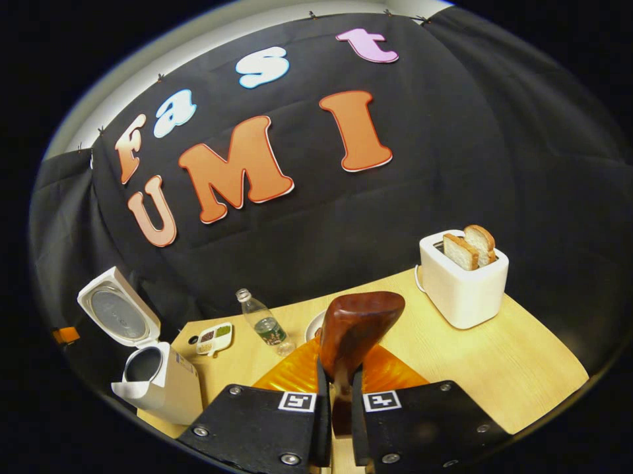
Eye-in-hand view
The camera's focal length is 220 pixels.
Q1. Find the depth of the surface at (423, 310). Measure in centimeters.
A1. Roughly 43.7 centimeters.

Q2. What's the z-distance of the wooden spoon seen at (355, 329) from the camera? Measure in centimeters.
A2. The camera is 6.9 centimeters from the wooden spoon seen at (355, 329).

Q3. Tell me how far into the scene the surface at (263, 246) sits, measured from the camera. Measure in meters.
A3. 0.721 meters, roughly.

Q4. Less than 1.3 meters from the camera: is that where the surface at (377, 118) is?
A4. Yes.

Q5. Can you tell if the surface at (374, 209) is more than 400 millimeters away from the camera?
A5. Yes.

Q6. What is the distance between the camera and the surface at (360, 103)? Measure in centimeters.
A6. Depth: 54.2 centimeters.

